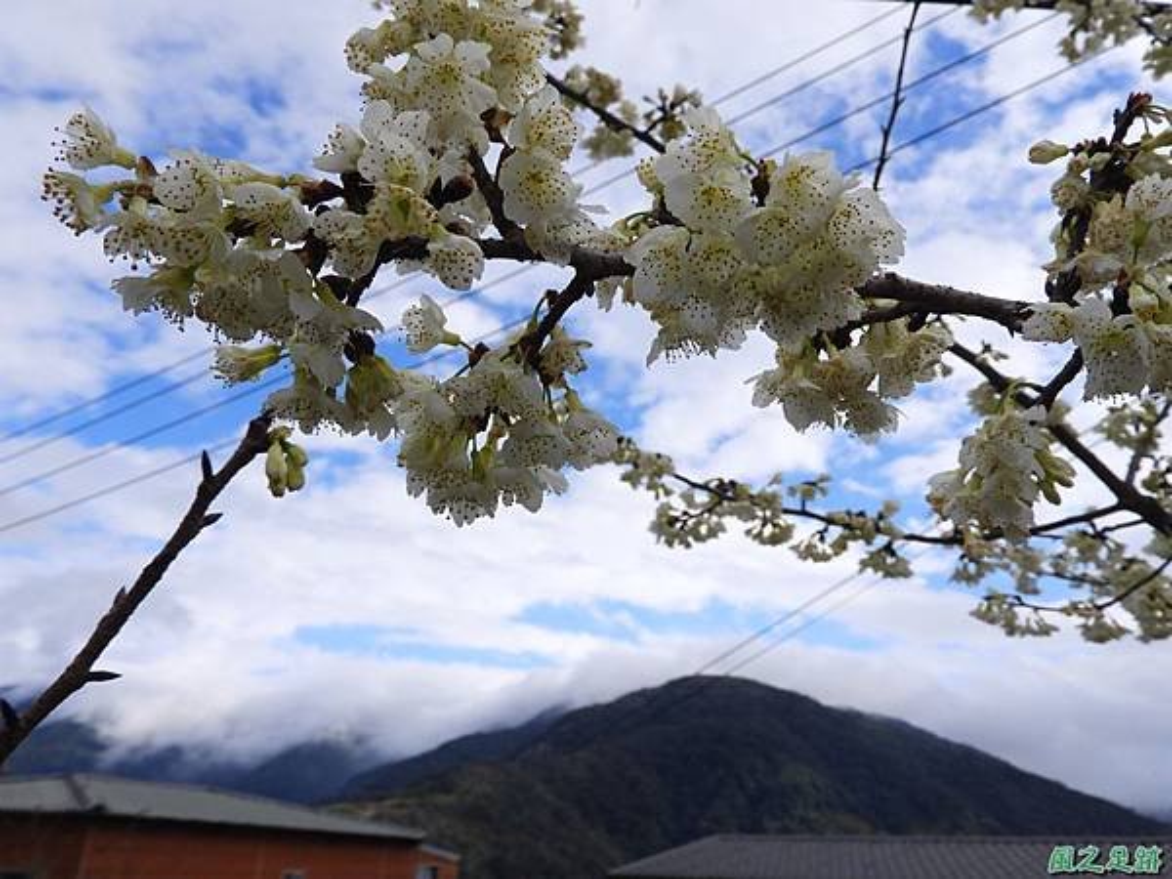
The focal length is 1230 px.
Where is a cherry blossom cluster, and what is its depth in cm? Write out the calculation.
Position in the image: (776, 274)
Edge pixels: (651, 161), (901, 395)
Size in pixels = √((901 − 651)² + (395 − 161)²) = 342 px
Physical size ≈ 9.0 cm
Depth = focal length × physical size ÷ size in pixels = 1230 × 9.0 ÷ 342 = 32.4 cm
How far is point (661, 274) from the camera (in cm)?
32.5
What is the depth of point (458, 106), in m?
0.33
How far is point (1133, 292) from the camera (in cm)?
34.3
